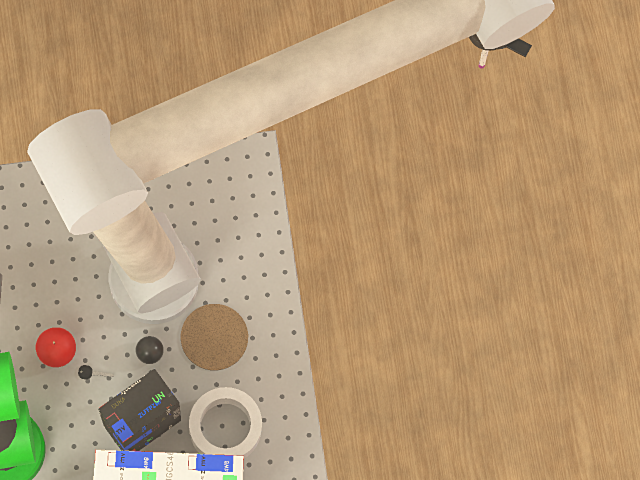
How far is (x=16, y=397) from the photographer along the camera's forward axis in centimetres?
267.7

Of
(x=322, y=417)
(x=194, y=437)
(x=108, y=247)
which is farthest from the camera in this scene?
(x=322, y=417)

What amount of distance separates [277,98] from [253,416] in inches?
27.78

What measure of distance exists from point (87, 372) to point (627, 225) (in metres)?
1.341

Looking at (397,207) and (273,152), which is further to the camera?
(397,207)

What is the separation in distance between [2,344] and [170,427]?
28.9 cm

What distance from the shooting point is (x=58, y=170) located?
233.4 cm

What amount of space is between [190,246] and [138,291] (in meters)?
0.197

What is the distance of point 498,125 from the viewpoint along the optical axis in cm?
394.9

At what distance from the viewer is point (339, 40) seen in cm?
243.5

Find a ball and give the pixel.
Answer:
(149, 350)

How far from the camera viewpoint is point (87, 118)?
2348 millimetres

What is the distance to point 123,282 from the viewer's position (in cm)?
292.5

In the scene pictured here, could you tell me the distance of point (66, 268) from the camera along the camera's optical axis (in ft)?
10.006

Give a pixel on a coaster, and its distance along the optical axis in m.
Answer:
(214, 337), 3.030 m

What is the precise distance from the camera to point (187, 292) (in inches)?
116.93

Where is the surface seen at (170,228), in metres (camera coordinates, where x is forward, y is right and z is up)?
(2.930, -0.222, 0.017)

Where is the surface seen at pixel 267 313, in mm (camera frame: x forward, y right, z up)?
(3048, -81, -114)

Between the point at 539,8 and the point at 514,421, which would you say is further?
the point at 514,421
